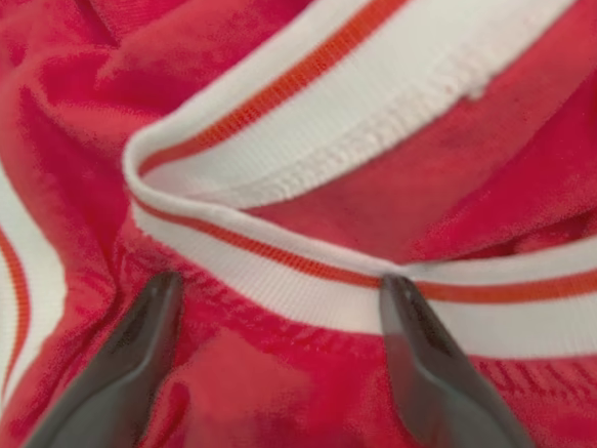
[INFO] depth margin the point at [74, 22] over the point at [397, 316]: 0.027 m
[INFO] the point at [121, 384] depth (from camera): 0.076 m
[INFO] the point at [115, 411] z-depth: 0.073 m
